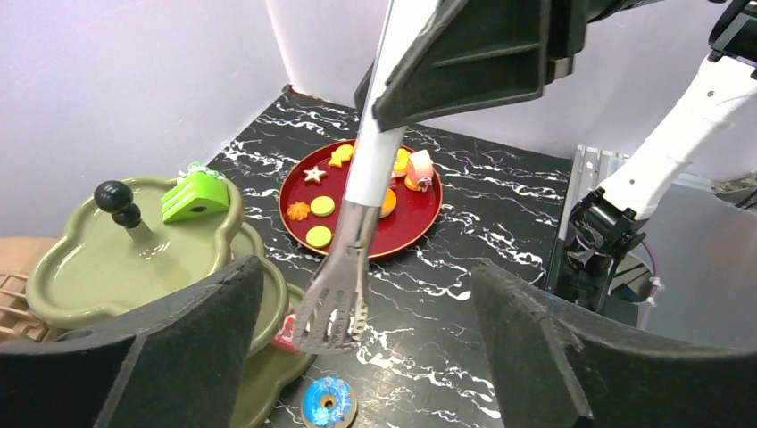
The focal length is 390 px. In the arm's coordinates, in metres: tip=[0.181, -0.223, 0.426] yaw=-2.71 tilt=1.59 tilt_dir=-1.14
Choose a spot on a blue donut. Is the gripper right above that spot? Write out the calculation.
Blue donut: at (329, 403)
Spot straight below the gripper: below the image
Offset right in the image ~ -0.067 m
Offset up in the image ~ 0.058 m
Image right, in the arm's axes = (cos(yaw), sin(yaw)) = (cos(-2.71), sin(-2.71)) = (-0.908, -0.418)
Image up, in the arm's axes = (-sin(yaw), cos(yaw)) = (0.418, -0.908)
Move = offset right * image right + offset up * image up = -0.067 * (-0.908, -0.418) + 0.058 * (0.418, -0.908) = (0.085, -0.025) m
New position = tip + move = (0.181, -0.223) + (0.085, -0.025) = (0.266, -0.248) m
Distance to move = sqrt(0.085**2 + (-0.025)**2) = 0.089 m
Lined up (within 0.02 m)? 0.089 >= 0.02, so no
